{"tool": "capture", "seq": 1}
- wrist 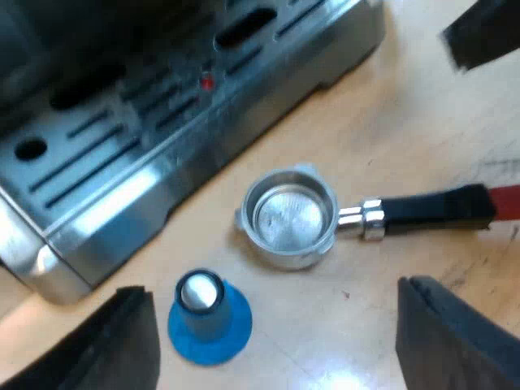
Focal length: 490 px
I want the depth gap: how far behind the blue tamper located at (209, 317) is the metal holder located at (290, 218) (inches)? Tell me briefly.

by 2.9 inches

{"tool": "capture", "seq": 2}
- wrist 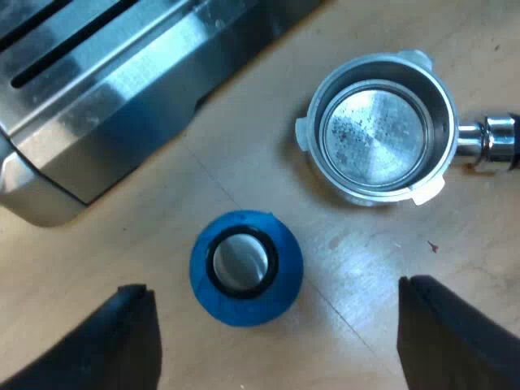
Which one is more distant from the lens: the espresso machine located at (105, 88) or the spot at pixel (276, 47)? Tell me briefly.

Probably the spot at pixel (276, 47).

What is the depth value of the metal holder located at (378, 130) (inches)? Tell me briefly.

It's about 8.5 inches away.

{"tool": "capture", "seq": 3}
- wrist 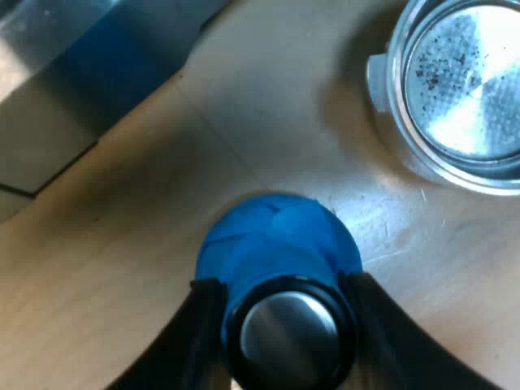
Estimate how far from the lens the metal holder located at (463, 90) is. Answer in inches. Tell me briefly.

Depth: 5.3 inches.

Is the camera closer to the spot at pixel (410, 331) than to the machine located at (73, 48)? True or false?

True.

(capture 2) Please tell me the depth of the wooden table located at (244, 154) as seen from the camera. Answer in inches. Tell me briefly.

Estimated at 9.2 inches.

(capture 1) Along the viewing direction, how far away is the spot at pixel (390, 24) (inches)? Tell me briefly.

Maybe 17.0 inches.

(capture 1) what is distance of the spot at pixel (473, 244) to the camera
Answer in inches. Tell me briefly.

Maybe 13.1 inches.

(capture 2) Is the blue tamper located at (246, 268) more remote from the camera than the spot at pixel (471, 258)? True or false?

False.

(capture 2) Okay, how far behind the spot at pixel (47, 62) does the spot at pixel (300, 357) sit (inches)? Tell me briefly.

The spot at pixel (300, 357) is farther by 1.6 inches.

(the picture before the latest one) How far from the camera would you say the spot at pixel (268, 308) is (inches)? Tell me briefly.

Around 8.1 inches.

